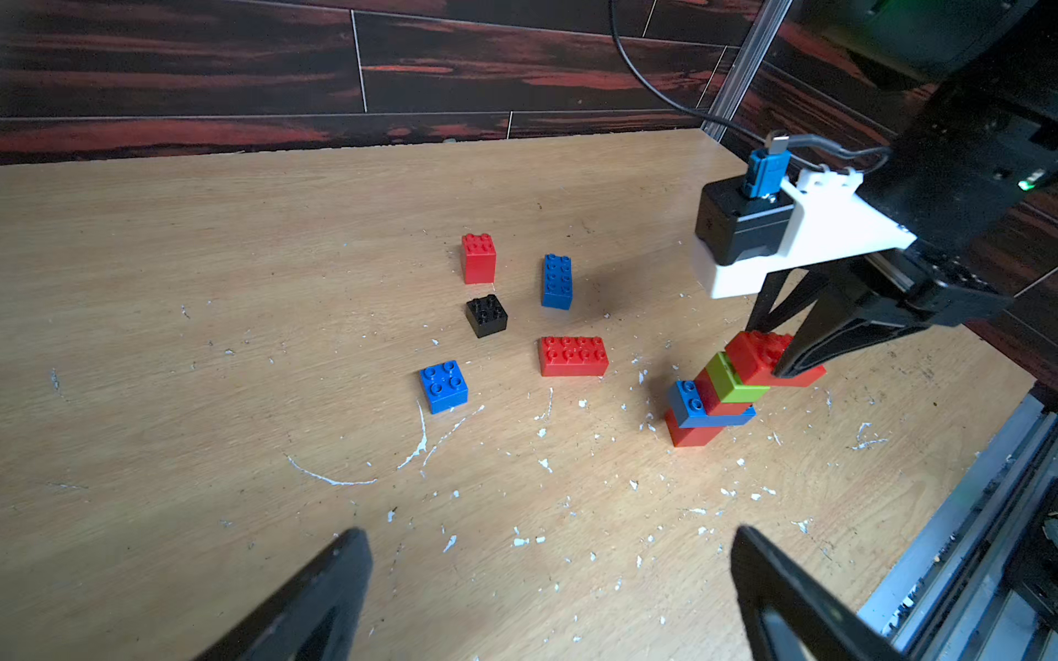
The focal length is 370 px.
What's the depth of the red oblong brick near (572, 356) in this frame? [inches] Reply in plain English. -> The z-distance from the camera to the red oblong brick near (572, 356) is 13.8 inches.
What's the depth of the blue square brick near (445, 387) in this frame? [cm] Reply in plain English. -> Measured from the camera, the blue square brick near (445, 387) is 30.6 centimetres away.
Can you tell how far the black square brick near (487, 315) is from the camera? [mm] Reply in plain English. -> Relative to the camera, the black square brick near (487, 315) sits at a depth of 361 millimetres.
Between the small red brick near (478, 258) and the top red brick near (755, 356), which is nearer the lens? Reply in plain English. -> Of the top red brick near (755, 356) and the small red brick near (478, 258), the camera is closer to the top red brick.
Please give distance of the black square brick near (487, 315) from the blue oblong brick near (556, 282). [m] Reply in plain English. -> Going straight from the black square brick near (487, 315) to the blue oblong brick near (556, 282) covers 0.093 metres.
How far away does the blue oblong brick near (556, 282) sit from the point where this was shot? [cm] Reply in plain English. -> The distance from the camera to the blue oblong brick near (556, 282) is 41.0 centimetres.
